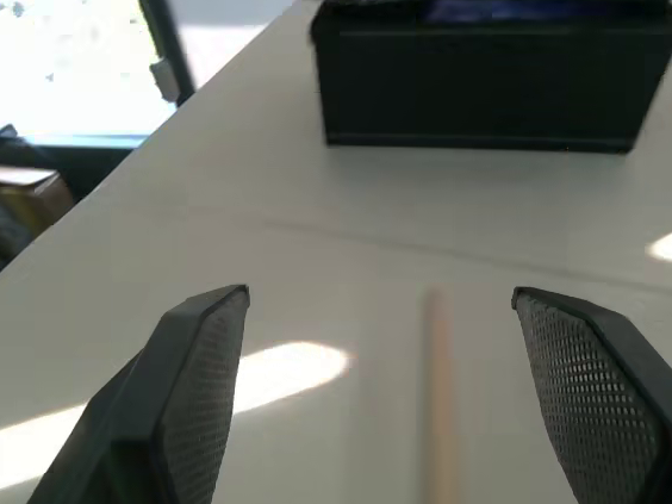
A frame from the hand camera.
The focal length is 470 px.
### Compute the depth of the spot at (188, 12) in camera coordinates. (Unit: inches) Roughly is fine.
Roughly 34 in.

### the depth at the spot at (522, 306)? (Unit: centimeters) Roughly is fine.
Roughly 10 cm.

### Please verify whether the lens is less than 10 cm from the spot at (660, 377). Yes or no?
Yes.

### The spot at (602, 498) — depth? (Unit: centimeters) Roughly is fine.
Roughly 7 cm.

